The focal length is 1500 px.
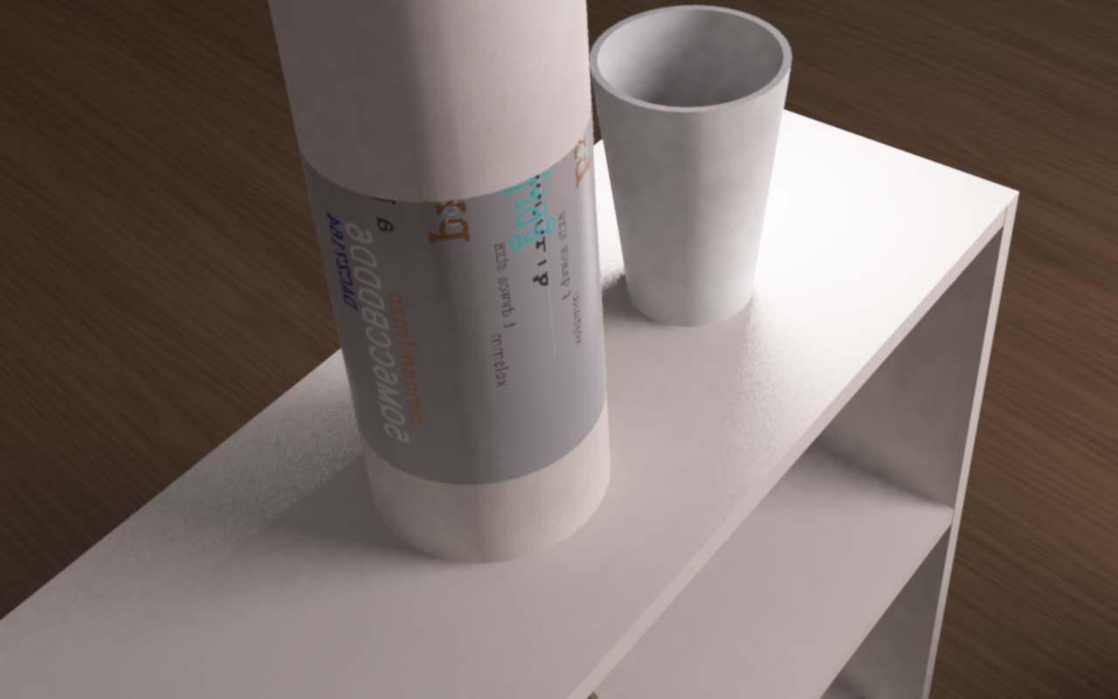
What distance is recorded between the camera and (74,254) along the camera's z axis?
4.383 ft

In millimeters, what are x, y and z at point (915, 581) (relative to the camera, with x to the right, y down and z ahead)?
(199, 129, 836)

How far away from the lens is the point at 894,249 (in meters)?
0.633

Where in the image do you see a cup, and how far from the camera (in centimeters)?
[690, 155], 53.8 centimeters

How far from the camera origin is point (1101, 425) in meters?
1.107

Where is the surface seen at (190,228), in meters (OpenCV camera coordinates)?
(-0.332, -0.109, 1.355)

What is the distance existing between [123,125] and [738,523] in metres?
1.109

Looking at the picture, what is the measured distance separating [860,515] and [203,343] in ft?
2.114

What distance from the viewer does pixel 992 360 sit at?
116.5cm

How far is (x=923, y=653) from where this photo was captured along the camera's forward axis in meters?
0.869

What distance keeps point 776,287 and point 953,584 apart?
0.463 m

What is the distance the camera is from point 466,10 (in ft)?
1.242

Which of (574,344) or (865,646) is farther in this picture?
(865,646)

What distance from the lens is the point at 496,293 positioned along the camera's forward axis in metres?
0.441

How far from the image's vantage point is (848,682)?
934 mm

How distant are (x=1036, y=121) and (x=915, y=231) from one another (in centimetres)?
82.9

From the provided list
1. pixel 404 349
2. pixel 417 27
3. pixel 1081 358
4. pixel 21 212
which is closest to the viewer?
pixel 417 27

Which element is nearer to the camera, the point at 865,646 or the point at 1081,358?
the point at 865,646
